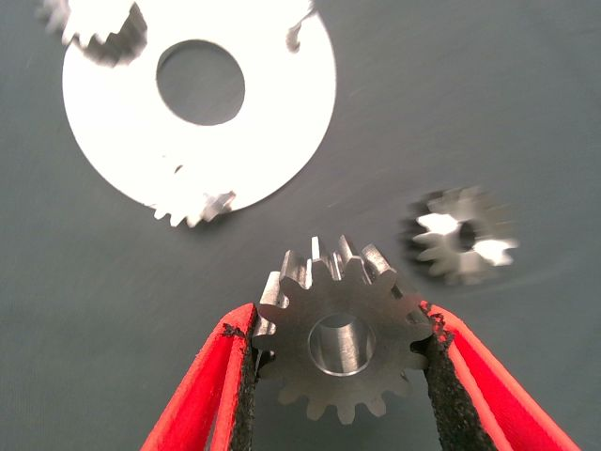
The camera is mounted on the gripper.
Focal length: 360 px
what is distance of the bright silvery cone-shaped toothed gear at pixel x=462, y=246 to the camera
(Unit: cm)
20.8 centimeters
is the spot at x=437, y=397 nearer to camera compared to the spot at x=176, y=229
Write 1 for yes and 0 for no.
1
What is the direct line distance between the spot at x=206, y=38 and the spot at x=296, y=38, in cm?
5.0 centimeters
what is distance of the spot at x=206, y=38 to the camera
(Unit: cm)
19.6 centimeters
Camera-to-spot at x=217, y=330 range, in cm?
8.1 centimeters
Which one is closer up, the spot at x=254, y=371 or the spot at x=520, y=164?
The spot at x=254, y=371
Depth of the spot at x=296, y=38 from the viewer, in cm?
20.2 centimeters
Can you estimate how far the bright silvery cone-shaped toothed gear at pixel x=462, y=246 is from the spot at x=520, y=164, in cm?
6.6 centimeters
